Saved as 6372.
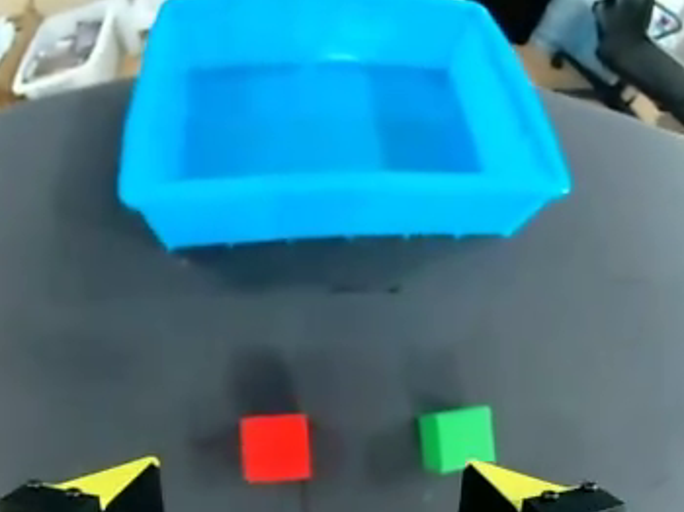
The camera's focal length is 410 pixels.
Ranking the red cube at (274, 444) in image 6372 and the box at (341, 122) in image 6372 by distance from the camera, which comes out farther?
the box
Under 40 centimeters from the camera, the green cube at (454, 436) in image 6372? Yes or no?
yes
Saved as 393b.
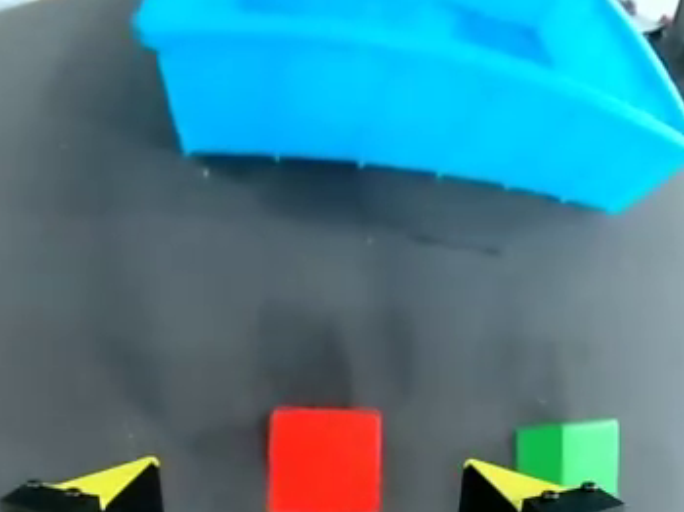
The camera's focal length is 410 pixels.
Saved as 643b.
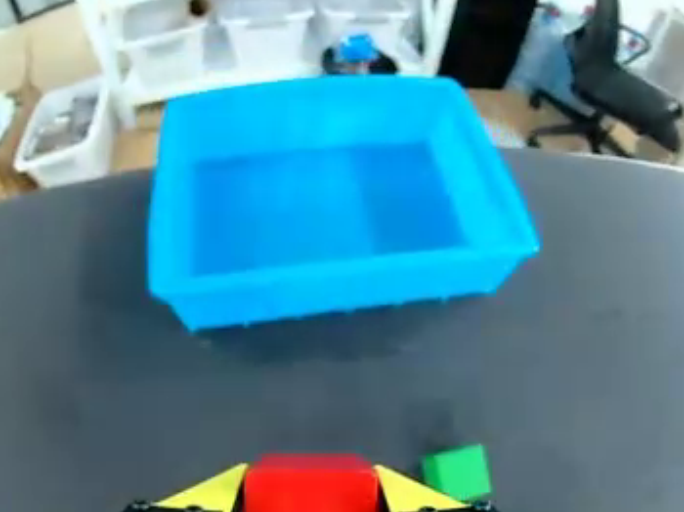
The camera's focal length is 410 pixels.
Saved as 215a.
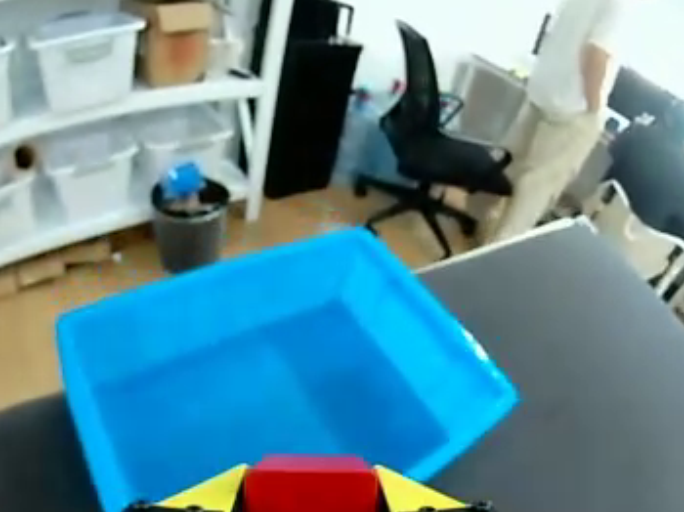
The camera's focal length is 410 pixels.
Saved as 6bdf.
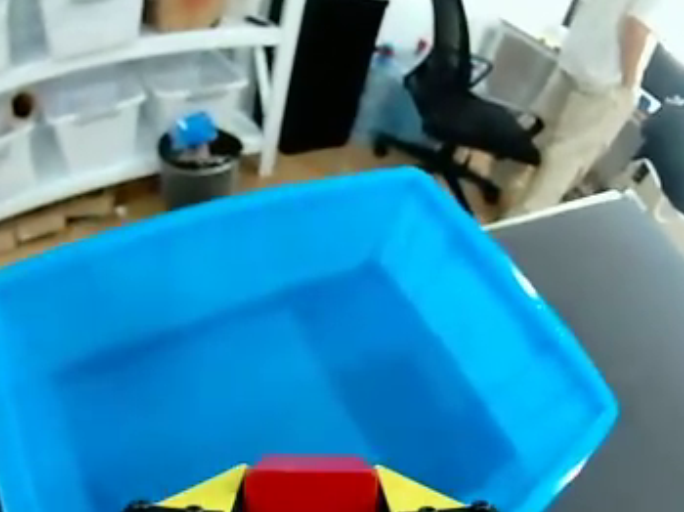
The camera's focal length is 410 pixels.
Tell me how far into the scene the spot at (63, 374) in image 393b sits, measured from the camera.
around 11.7 centimeters
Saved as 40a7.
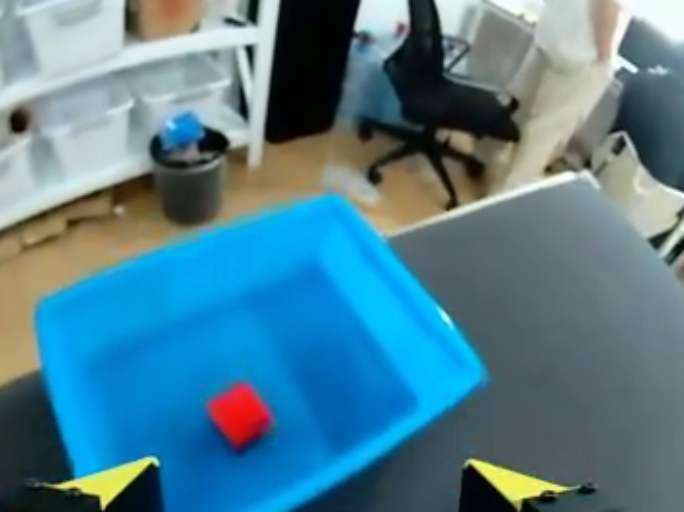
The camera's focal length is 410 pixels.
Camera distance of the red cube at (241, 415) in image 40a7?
around 22.3 centimeters
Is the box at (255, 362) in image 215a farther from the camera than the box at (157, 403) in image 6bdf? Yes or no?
yes
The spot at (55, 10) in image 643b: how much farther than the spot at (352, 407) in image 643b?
around 171.5 centimeters
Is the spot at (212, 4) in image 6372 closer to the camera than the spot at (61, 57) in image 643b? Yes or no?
yes
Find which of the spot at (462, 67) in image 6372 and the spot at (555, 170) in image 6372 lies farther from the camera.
the spot at (462, 67) in image 6372
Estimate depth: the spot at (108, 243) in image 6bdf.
around 14.3 centimeters
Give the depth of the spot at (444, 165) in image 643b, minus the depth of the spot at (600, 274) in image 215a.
-18.6 centimeters
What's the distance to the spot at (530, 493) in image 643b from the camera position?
around 22.4 centimeters
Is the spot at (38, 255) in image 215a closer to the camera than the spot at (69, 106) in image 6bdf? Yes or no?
no
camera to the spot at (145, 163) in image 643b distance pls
around 130.4 centimeters
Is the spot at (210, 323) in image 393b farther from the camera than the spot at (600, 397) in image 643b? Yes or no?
no
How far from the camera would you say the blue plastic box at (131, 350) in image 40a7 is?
around 25.8 centimeters
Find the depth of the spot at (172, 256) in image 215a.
around 122.5 centimeters
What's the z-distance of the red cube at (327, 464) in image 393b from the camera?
around 9.8 centimeters
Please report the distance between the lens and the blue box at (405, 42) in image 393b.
around 10.8 centimeters
